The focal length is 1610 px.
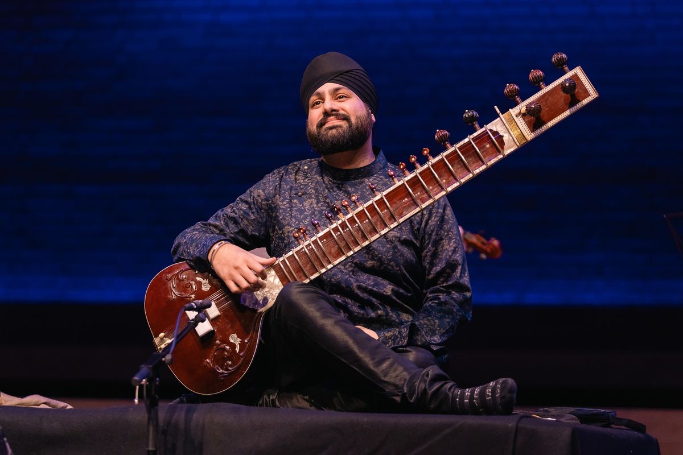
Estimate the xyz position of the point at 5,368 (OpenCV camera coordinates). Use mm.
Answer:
(-1932, 811, 9266)

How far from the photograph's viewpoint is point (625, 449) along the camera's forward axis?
4.58 m

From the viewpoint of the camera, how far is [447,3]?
9.52 metres

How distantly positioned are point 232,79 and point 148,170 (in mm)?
759

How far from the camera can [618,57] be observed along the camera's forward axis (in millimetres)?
9320

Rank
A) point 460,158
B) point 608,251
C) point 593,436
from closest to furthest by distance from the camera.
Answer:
point 593,436 → point 460,158 → point 608,251

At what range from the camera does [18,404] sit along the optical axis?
518 cm

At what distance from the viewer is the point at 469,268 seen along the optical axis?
30.9 ft

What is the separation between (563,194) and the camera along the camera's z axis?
9.36 meters

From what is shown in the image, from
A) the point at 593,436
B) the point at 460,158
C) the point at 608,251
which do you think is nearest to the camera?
the point at 593,436

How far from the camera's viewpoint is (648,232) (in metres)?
9.19

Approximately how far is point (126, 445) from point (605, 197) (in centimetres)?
526

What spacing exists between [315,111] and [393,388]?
1774mm

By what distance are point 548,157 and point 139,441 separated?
5350 millimetres

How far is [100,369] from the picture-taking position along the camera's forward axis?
920 cm

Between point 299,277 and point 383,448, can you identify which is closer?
point 383,448

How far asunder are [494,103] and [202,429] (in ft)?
17.4

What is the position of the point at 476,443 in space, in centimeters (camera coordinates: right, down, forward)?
(34, 55, 410)

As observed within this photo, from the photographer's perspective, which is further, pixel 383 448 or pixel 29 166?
pixel 29 166

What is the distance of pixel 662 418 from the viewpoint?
330 inches

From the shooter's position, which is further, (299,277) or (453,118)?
(453,118)

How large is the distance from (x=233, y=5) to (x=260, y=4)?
0.17 m

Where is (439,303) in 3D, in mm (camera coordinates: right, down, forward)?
(328, 257, 5402)
